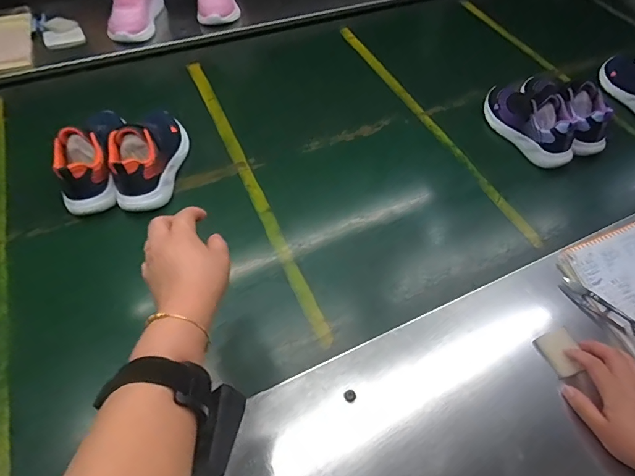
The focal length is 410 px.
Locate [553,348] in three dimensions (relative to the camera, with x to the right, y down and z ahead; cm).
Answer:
(28.1, 13.2, 45.6)

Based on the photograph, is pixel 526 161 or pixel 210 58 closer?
pixel 526 161

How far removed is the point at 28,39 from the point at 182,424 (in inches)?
36.90

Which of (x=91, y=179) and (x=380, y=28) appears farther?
(x=380, y=28)

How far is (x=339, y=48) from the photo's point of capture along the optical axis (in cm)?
91.7

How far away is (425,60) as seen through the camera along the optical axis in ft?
4.101

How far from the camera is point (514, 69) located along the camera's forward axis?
94.7 centimetres

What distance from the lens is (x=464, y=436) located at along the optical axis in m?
0.414

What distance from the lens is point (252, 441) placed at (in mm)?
439

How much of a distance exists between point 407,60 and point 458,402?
1159mm

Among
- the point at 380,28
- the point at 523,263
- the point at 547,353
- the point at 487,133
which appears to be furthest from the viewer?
the point at 380,28

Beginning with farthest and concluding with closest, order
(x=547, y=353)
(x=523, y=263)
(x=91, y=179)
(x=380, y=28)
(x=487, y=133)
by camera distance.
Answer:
(x=380, y=28) → (x=487, y=133) → (x=91, y=179) → (x=523, y=263) → (x=547, y=353)

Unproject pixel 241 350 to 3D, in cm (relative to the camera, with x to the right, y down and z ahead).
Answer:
(-11.6, 17.8, 67.7)

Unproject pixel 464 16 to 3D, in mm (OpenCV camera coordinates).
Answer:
(378, -567, 1029)

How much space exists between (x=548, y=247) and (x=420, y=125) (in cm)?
32.6

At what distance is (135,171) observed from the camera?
624 millimetres

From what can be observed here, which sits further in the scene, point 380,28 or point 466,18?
point 380,28

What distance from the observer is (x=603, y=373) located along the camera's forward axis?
40.3 centimetres

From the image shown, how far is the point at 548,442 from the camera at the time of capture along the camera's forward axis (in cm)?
40.8

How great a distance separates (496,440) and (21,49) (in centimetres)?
106.2

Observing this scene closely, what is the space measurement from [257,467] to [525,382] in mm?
306

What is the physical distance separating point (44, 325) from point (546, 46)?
1437 mm

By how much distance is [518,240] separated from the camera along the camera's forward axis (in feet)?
1.944
